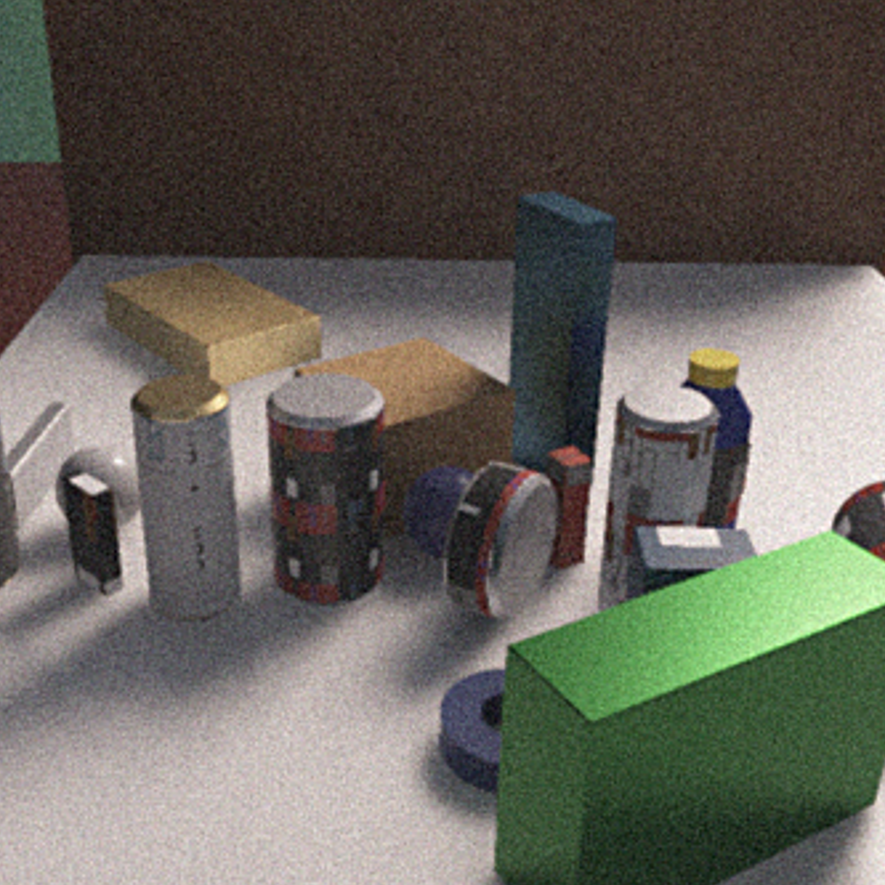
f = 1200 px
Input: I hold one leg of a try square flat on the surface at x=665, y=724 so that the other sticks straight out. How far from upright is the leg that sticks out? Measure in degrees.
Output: Roughly 90 deg
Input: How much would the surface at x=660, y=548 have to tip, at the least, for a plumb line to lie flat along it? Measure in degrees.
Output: Roughly 90 deg
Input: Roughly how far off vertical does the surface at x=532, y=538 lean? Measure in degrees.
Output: Roughly 0 deg
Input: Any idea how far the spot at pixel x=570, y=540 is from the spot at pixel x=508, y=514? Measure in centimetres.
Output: Roughly 10 centimetres
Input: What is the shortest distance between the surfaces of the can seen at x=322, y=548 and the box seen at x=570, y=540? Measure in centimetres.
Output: Roughly 10 centimetres
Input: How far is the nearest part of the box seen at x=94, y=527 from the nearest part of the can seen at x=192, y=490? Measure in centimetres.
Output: Roughly 2 centimetres
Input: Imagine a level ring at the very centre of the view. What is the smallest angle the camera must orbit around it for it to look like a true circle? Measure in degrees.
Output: Roughly 63 deg
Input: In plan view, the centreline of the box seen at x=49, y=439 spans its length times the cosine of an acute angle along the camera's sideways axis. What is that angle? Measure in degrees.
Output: Roughly 86 deg
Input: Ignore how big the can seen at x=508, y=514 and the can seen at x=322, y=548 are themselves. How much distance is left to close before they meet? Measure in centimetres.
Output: Roughly 5 centimetres
